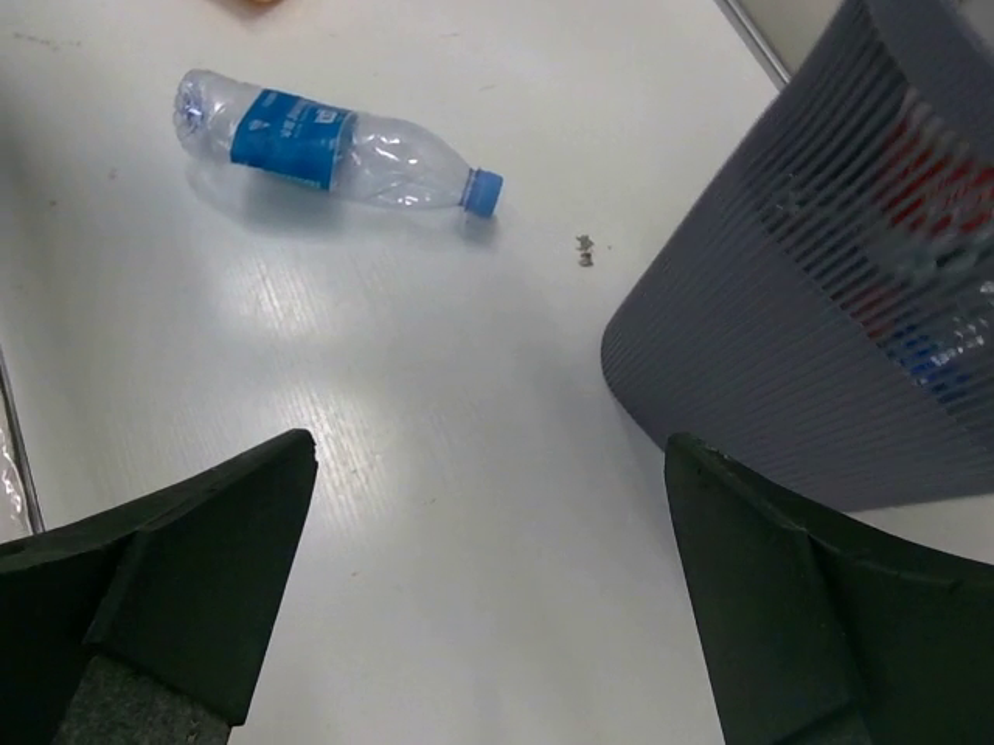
Looking at the bottle at <381, 162>, how wide is it? I need it in millimeters. Tell me briefly.
Probably around 56 millimetres.
Length of the bottle at <381, 162> (longest side)? I need it in millimeters. Tell me briefly.
217 millimetres or so.
